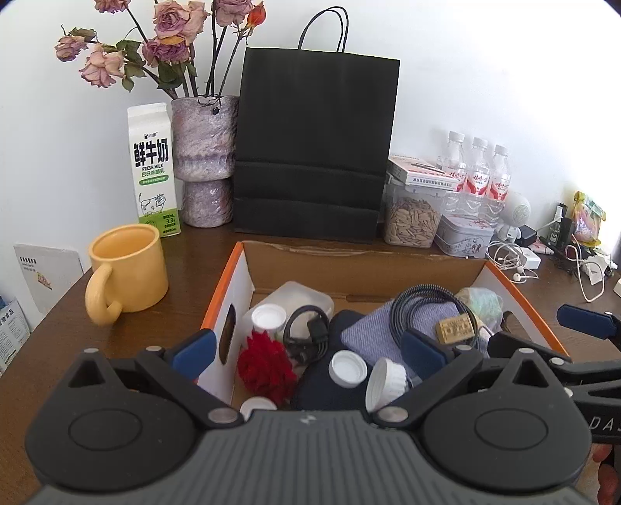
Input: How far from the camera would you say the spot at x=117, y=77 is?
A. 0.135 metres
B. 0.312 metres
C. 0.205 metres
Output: B.
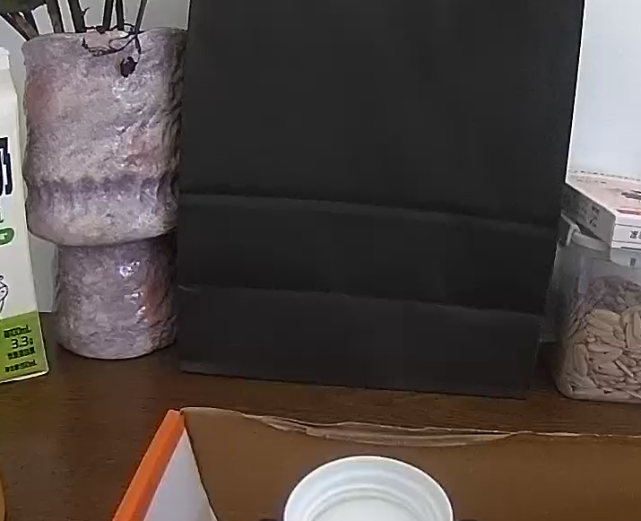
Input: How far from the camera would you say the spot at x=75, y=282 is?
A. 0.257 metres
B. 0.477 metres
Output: B.
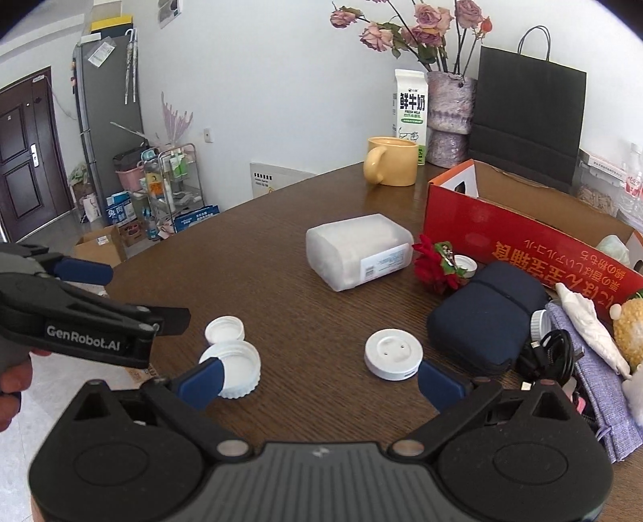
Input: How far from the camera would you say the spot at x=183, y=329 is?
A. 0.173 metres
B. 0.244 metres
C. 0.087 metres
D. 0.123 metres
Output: A.
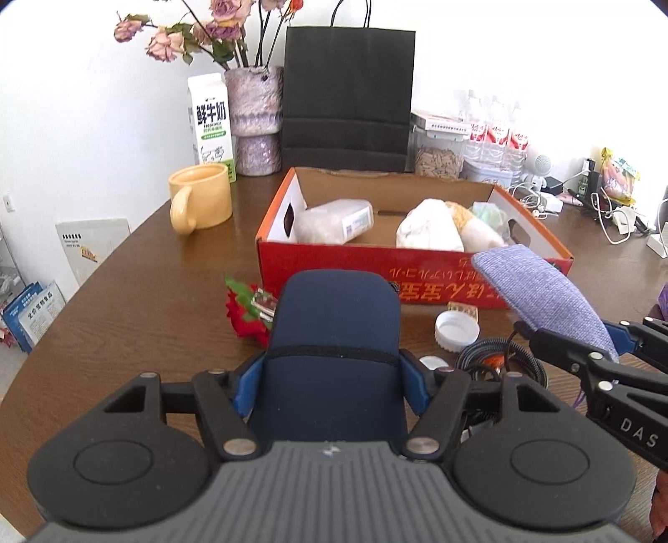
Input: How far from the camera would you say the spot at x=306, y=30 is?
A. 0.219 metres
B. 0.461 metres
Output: B.
